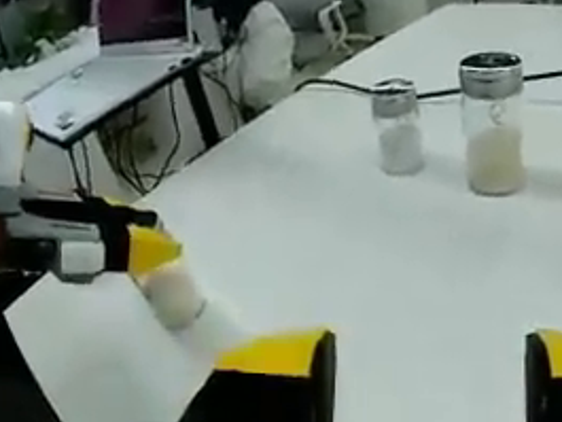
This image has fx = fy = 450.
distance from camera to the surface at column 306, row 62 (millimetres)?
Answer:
Approx. 2129 millimetres.
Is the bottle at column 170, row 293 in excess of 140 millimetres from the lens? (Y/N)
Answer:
Y.
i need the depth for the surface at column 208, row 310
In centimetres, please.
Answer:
Approx. 36.6 centimetres.
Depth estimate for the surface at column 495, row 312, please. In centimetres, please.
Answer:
Approx. 27.3 centimetres.
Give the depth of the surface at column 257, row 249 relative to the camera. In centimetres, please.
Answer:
Approx. 41.5 centimetres.
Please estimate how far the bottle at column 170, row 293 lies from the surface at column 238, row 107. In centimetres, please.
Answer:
Approx. 190.6 centimetres.
